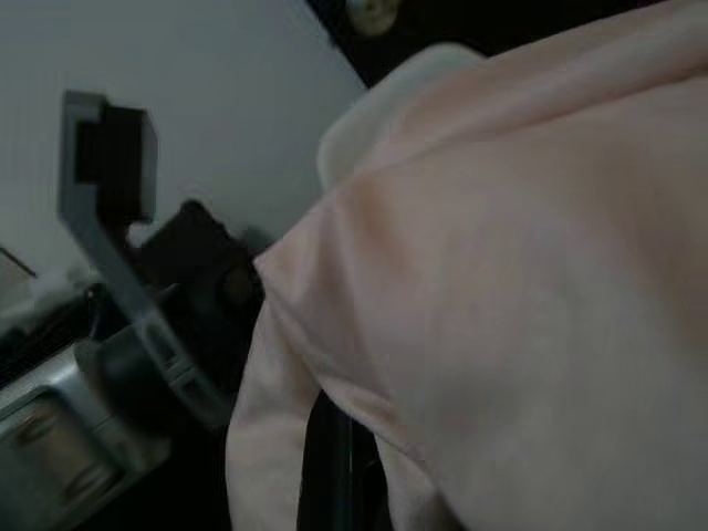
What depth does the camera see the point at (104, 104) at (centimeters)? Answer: Approximately 14 cm.
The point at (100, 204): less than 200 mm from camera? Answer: Yes.
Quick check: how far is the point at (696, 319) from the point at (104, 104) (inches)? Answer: Approximately 6 in.
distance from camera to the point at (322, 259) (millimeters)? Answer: Approximately 73 mm.
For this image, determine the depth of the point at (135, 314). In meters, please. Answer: Approximately 0.13 m.
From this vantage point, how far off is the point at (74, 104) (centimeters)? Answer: Approximately 13 cm.
